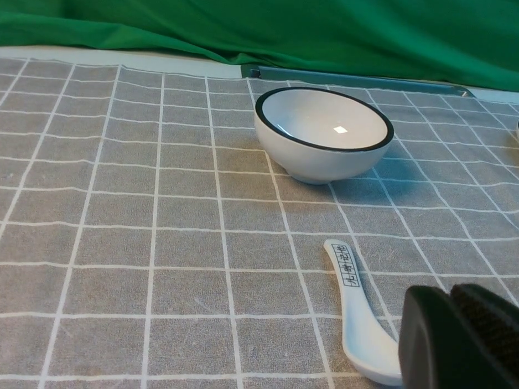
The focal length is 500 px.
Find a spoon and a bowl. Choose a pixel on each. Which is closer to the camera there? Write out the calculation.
Spoon: at (370, 345), depth ≈ 27.8 cm
Bowl: at (323, 132), depth ≈ 43.9 cm
Depths: 27.8 < 43.9
Closer to the camera: spoon
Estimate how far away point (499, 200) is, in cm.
44.0
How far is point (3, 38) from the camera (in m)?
0.545
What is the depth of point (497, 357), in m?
0.088
